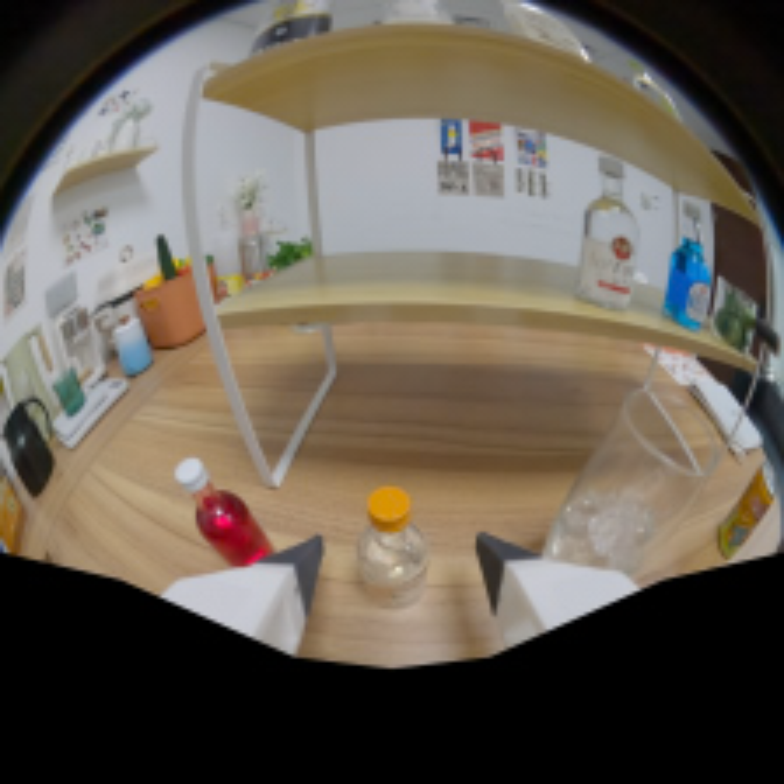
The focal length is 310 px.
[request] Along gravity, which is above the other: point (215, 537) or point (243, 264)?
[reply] Point (243, 264)
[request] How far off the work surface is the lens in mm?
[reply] About 201 mm
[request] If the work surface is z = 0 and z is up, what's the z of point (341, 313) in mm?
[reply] About 153 mm
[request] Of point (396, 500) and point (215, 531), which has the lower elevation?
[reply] Point (215, 531)
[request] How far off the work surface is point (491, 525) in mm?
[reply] About 0 mm
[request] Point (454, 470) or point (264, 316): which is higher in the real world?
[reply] Point (264, 316)
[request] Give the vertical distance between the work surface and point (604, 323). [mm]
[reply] About 156 mm
